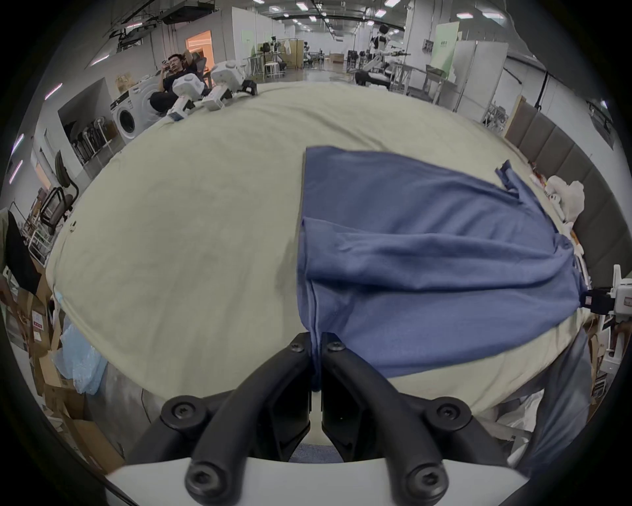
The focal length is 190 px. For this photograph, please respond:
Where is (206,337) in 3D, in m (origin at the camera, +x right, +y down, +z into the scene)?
(-0.085, 0.066, 0.120)

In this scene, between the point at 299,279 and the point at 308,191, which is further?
the point at 308,191

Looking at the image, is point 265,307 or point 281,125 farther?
point 281,125

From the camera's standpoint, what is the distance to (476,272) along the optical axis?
0.14 m

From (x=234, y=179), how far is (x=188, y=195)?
2.65 inches

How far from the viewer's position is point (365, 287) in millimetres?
142

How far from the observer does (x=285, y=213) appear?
18.2cm

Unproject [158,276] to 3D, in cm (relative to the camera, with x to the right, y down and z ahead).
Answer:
(-16.0, 2.3, 14.4)

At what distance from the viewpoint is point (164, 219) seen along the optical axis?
0.593 feet

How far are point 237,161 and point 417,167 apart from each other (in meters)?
0.27

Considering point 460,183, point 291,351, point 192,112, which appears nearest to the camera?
point 291,351

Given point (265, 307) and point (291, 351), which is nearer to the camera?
point (291, 351)

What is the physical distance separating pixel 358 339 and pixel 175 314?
154 millimetres

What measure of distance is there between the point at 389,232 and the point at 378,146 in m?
0.19

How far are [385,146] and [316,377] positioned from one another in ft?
1.08

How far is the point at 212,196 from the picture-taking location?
19.7 cm

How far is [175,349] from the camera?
0.367 ft

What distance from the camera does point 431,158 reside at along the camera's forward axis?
26.6cm

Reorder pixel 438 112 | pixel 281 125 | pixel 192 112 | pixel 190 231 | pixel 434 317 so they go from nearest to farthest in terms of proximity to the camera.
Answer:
1. pixel 434 317
2. pixel 190 231
3. pixel 281 125
4. pixel 192 112
5. pixel 438 112

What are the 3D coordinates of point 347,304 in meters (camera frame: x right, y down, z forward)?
(0.023, 0.038, 0.134)

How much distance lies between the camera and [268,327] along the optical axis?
127 mm

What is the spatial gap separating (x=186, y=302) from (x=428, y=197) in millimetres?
281

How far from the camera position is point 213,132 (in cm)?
30.8
